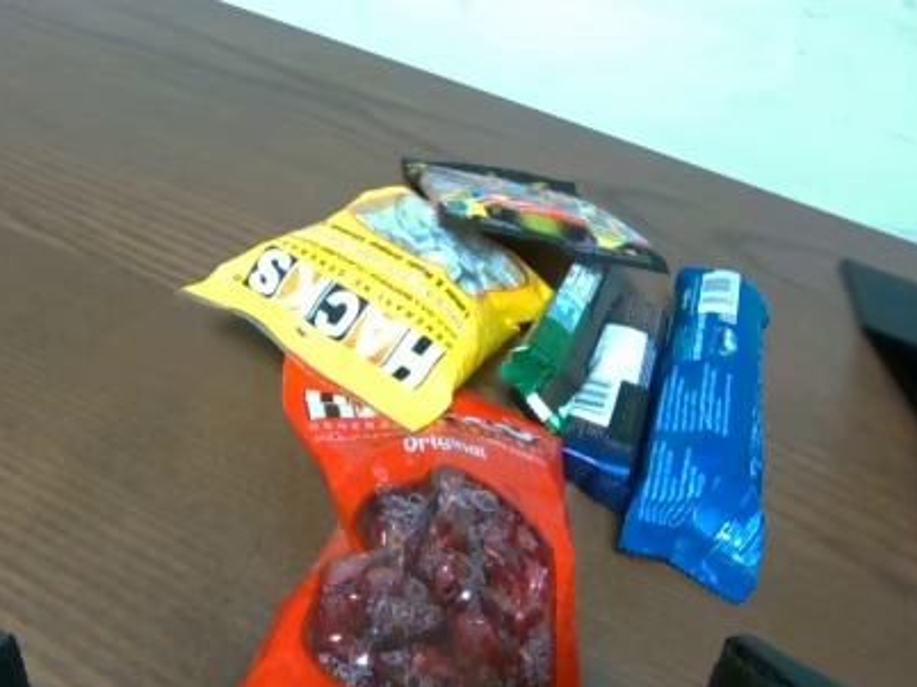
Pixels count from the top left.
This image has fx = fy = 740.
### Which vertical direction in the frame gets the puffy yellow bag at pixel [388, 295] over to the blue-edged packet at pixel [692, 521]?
down

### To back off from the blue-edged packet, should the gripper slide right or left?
left

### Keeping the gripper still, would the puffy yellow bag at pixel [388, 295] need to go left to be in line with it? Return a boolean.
True

